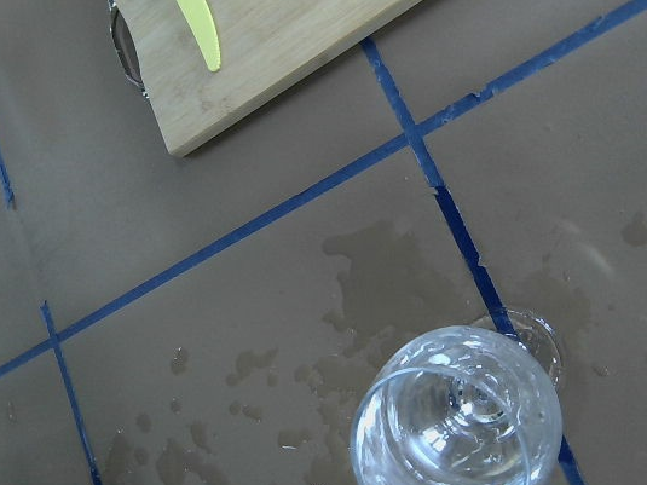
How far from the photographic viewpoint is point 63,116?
55.1 centimetres

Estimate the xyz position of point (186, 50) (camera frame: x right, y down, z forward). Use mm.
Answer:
(-114, -160, 468)

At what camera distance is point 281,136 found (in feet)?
1.47

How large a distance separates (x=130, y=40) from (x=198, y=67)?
98 mm

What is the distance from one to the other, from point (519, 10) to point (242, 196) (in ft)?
0.80

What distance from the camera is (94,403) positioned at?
0.52 m

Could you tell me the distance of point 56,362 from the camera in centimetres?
54.6

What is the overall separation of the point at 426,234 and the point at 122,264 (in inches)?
11.18

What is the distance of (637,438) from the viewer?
33.6cm

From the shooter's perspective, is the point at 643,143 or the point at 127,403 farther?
the point at 127,403

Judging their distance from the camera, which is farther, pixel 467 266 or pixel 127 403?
pixel 127 403

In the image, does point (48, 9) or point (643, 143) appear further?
point (48, 9)

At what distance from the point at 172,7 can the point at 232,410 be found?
342 millimetres

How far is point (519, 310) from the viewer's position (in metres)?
0.37

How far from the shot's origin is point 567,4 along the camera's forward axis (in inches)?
14.21

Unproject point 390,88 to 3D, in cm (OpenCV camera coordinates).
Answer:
(4.8, -11.2, 41.0)

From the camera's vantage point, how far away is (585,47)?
0.36 m
